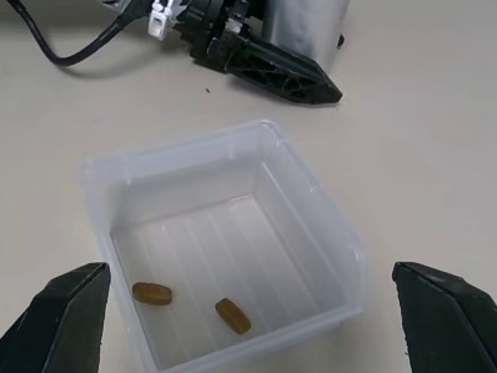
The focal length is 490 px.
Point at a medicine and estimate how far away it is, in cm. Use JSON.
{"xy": [226, 308], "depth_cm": 23.8}
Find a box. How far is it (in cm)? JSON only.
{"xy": [215, 217], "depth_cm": 28.3}
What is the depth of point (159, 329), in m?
0.235
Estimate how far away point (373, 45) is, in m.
0.421
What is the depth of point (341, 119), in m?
0.351
